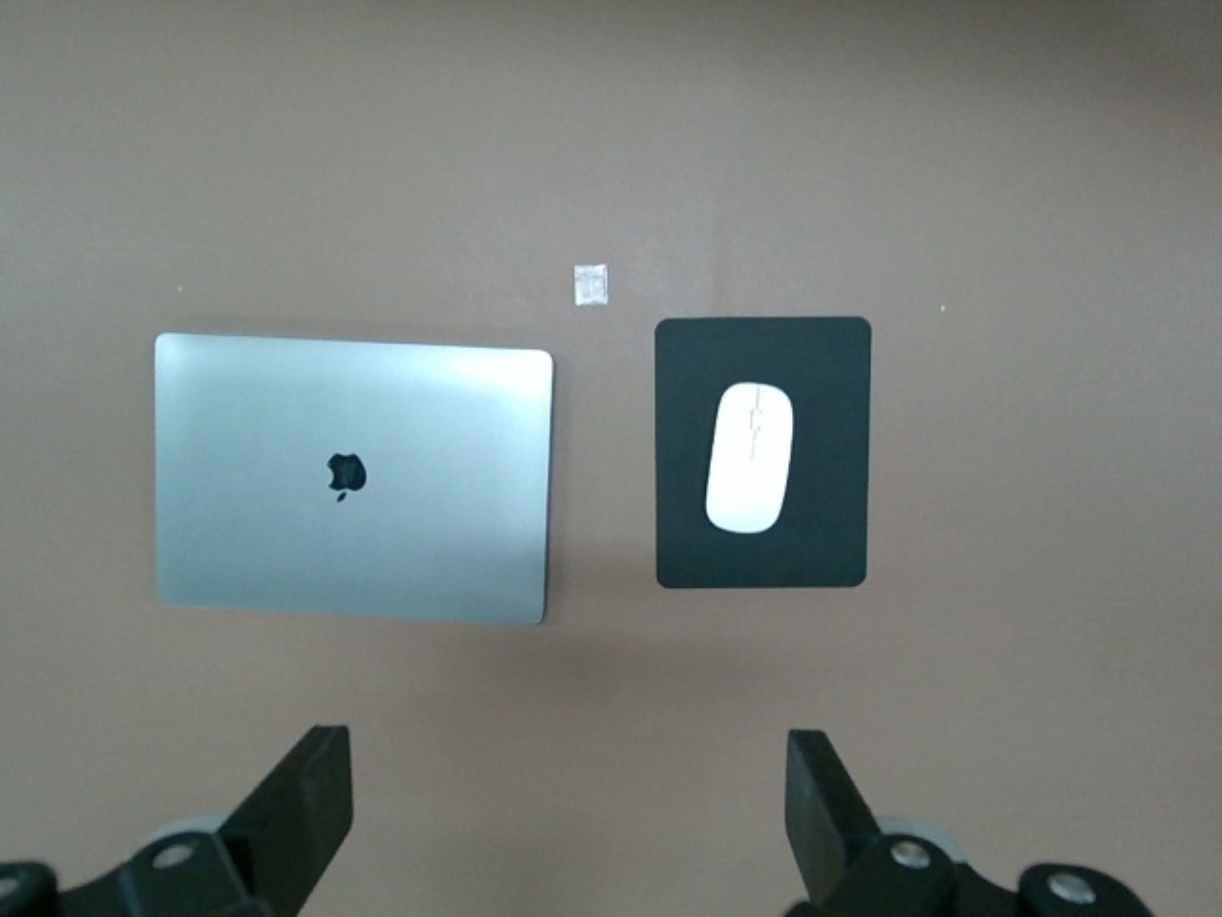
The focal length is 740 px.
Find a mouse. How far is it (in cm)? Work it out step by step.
Pixel: (753, 430)
Opposite edges: (742, 531), (758, 383)
Size in pixels = sqrt((758 - 742)^2 + (531 - 383)^2) = 149 px
Real size: about 11.4 cm
Depth = focal length * real size / size in pixels = 740 * 11.4 / 149 = 56.6 cm
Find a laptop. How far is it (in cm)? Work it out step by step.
Pixel: (340, 476)
Opposite edges: (157, 469), (546, 487)
Size in pixels = sqrt((546 - 157)^2 + (487 - 469)^2) = 389 px
Real size: about 30.1 cm
Depth = focal length * real size / size in pixels = 740 * 30.1 / 389 = 57.3 cm
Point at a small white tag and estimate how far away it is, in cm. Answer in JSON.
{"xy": [587, 276], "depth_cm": 55.6}
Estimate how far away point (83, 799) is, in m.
0.602
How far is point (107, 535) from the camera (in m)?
0.580
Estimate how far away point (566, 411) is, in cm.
56.6
